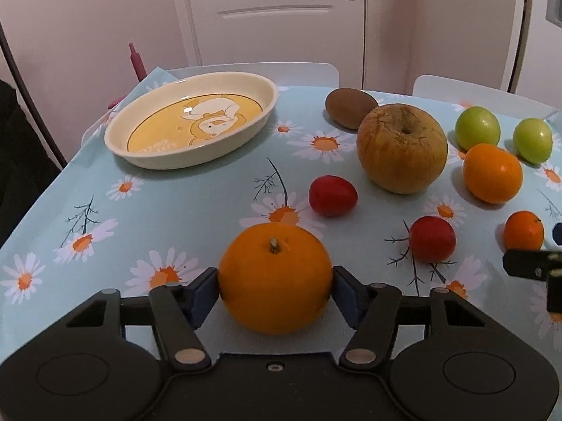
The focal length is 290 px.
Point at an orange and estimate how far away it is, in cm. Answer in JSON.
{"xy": [275, 270], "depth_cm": 12.5}
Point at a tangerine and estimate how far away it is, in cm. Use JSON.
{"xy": [523, 232], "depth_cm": 15.3}
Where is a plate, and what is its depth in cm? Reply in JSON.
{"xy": [189, 122], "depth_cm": 32.3}
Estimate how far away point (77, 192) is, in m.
0.261
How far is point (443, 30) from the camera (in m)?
0.577
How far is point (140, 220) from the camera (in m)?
0.226
